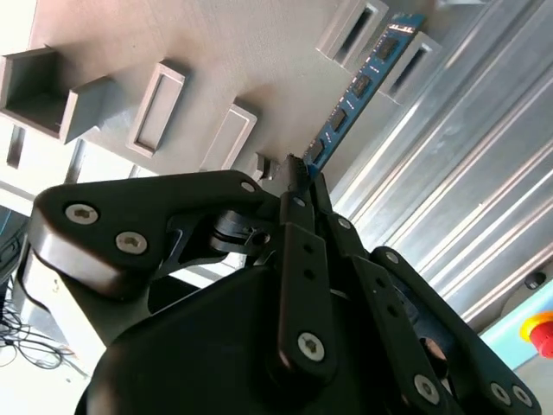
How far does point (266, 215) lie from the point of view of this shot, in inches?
4.6 in
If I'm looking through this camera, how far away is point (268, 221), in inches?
4.5 in
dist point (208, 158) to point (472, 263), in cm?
23.3 cm
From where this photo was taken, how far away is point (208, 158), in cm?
22.4 cm
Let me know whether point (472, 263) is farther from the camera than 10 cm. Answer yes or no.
yes
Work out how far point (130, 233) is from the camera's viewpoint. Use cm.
7.8 cm
